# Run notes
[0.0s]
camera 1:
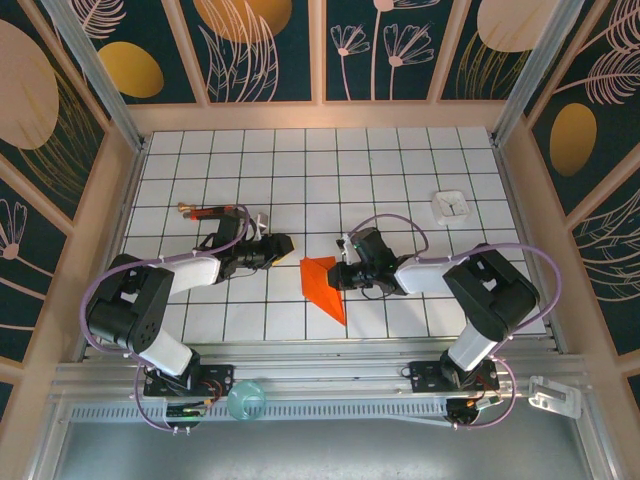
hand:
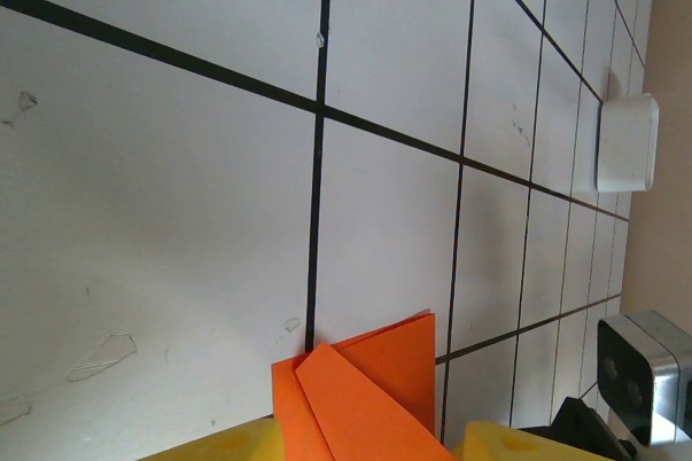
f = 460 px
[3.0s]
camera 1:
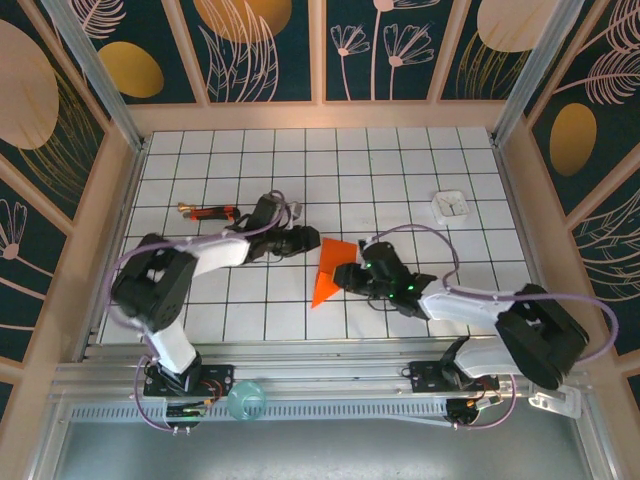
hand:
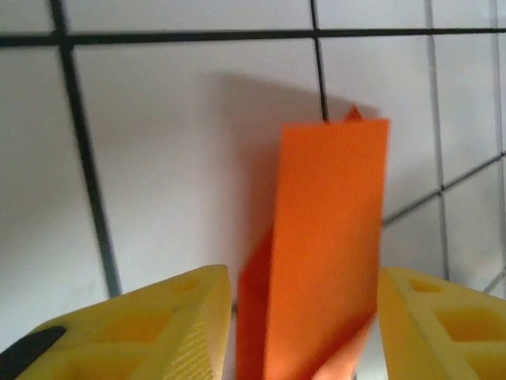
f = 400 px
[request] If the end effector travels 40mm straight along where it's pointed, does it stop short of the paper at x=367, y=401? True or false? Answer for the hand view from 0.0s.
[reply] true
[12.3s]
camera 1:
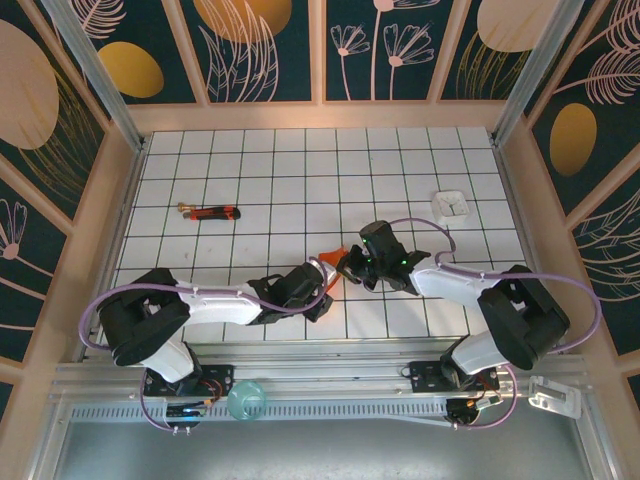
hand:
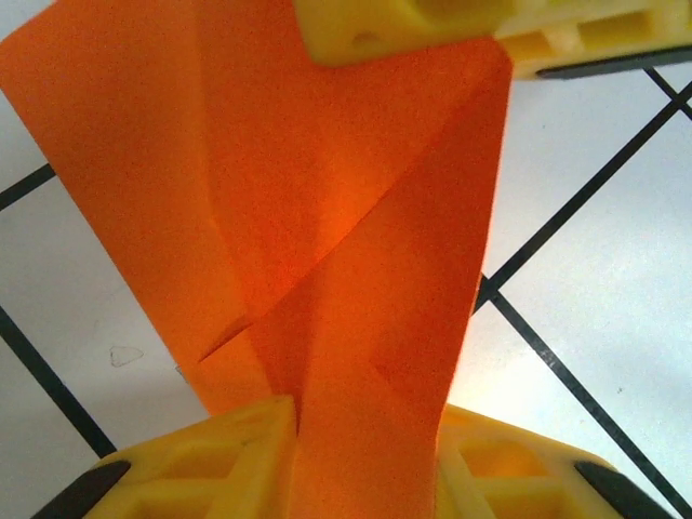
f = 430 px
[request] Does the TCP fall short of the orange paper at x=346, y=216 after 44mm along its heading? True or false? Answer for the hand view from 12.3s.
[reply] false
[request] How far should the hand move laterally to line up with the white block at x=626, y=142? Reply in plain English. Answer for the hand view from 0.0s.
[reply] It's 240mm to the right.
